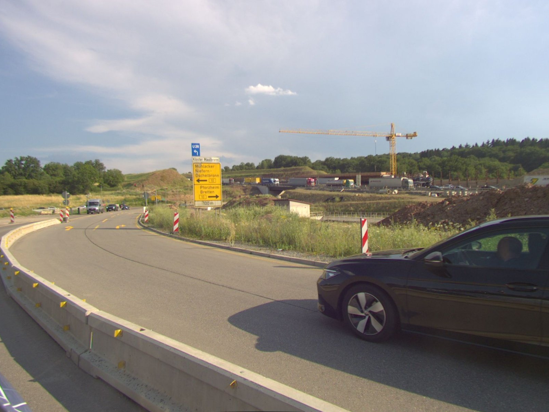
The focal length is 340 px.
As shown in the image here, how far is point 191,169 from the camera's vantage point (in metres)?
22.8

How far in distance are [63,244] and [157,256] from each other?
255 inches

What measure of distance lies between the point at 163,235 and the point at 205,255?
904cm

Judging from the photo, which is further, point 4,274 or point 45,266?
point 45,266

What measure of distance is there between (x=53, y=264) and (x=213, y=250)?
521cm

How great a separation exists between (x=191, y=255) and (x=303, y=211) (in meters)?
55.1

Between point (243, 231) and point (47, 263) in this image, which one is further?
point (243, 231)

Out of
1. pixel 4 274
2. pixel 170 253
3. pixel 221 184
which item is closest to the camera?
pixel 4 274

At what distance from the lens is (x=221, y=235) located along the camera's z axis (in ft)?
51.2

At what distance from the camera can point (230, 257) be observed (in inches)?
434

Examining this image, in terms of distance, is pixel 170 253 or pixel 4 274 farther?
pixel 170 253

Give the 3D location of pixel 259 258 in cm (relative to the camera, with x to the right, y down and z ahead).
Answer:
(-48, 163, 1105)

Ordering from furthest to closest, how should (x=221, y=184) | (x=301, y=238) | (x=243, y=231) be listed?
1. (x=221, y=184)
2. (x=243, y=231)
3. (x=301, y=238)

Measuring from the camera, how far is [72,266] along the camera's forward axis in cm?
897

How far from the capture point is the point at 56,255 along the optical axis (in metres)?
11.2

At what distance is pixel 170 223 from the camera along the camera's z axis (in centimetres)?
2255

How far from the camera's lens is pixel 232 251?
1266 centimetres

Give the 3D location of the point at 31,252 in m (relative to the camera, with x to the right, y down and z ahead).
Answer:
(-8.64, 1.62, 11.89)

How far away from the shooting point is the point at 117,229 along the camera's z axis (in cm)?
2513

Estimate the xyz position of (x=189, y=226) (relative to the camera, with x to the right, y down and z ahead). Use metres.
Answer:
(-5.05, 1.18, 20.08)

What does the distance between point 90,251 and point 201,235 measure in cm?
534

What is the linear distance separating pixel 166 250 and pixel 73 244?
5.20 meters

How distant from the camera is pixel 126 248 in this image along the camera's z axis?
1372cm
